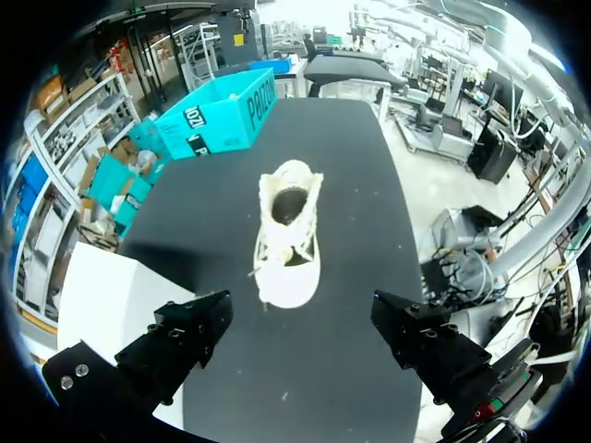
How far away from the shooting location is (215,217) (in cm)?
37.2

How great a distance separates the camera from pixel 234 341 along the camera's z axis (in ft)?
0.798

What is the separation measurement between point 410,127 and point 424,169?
0.660 metres

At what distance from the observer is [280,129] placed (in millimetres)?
541

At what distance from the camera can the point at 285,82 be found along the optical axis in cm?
116.0

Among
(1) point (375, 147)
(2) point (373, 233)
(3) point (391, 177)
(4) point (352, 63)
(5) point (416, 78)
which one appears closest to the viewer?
(2) point (373, 233)

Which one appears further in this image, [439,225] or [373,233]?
[439,225]

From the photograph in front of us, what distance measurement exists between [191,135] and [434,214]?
1.491 metres

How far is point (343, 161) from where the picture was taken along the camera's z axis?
0.437 meters

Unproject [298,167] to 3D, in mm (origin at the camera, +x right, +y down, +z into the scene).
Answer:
(-4, -108, 344)

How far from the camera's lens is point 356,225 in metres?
0.339

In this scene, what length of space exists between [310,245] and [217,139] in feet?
1.342

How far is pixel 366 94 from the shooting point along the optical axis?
1.991 metres

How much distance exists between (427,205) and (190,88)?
4.132 m

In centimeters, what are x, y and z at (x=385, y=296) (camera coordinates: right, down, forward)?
(4.5, 3.7, 9.3)

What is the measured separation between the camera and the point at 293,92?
1.256m

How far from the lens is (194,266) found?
31.5 cm

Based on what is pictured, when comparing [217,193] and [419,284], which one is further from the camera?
[217,193]

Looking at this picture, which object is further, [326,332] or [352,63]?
[352,63]

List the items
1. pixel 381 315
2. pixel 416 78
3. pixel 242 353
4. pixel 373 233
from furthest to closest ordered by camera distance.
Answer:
pixel 416 78, pixel 373 233, pixel 242 353, pixel 381 315

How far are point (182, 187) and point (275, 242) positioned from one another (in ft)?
1.181

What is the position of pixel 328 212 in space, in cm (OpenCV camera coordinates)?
(5.0, -2.6, 35.8)

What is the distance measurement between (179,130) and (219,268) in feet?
1.356
